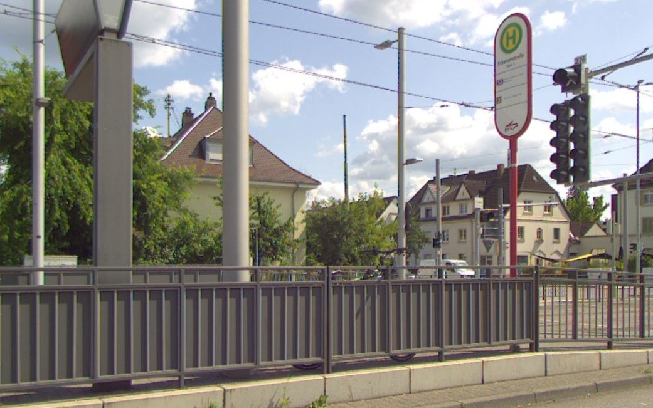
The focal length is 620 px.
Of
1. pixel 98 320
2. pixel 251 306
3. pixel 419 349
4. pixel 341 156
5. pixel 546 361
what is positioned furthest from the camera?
pixel 341 156

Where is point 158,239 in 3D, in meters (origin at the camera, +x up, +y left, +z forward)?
(-1.60, 8.02, 28.93)

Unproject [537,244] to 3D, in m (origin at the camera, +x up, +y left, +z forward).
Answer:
(-4.68, -24.61, 74.14)

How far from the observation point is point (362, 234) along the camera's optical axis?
40.5m

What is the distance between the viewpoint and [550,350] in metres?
7.20

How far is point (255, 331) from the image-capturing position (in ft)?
17.6

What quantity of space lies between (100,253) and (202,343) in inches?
43.6

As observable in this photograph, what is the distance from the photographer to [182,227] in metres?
29.3

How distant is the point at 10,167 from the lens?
84.7 feet

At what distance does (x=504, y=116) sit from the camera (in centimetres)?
747

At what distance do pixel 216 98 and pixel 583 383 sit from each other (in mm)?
4803

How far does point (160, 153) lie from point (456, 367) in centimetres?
2980

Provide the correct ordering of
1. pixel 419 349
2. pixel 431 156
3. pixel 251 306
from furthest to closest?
pixel 431 156 > pixel 419 349 > pixel 251 306

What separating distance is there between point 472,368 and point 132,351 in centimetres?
359

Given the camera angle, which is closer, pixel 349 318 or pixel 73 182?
pixel 349 318

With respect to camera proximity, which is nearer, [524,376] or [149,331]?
[149,331]

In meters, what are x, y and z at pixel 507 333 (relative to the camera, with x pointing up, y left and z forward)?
(-1.42, -2.04, 7.02)

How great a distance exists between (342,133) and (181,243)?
823 inches

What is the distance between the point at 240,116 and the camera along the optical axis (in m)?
5.72

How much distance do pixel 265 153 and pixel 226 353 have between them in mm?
32883

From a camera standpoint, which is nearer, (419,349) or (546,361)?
(419,349)

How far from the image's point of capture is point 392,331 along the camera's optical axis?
613cm

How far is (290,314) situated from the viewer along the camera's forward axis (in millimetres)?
5543
